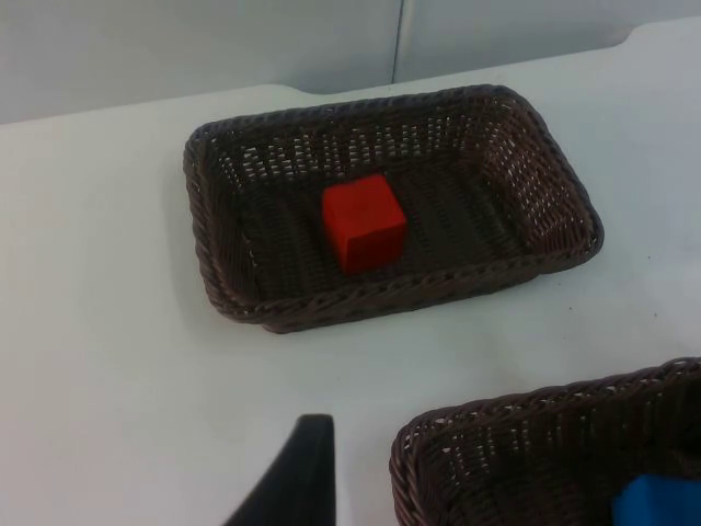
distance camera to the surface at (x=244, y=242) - 53.9 cm
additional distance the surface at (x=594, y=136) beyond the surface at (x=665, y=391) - 21.5 cm
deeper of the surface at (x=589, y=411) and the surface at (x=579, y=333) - the surface at (x=579, y=333)
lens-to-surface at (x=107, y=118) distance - 63.6 cm
